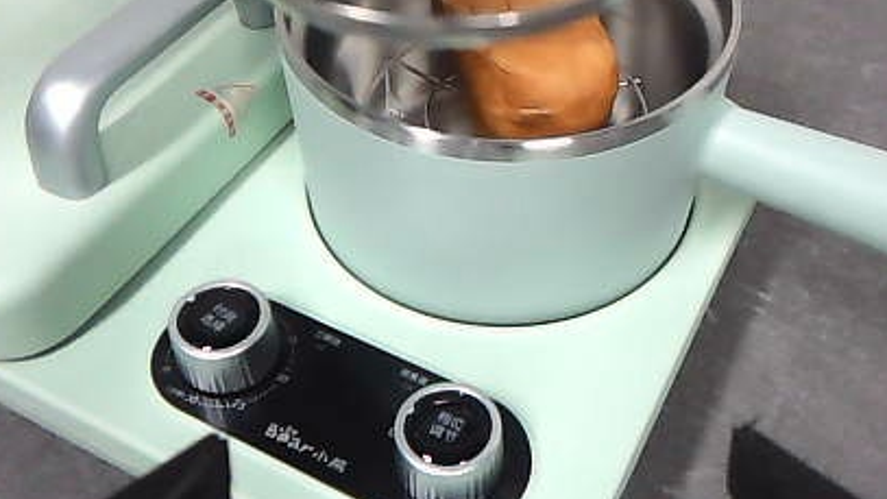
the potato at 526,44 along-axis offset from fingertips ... 0.22 m
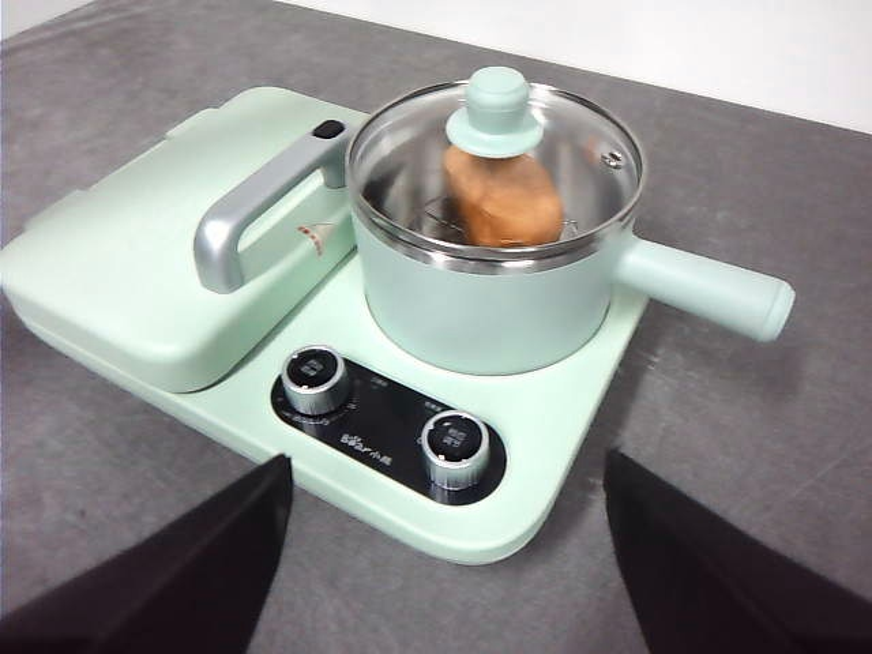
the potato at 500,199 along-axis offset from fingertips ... 0.22 m
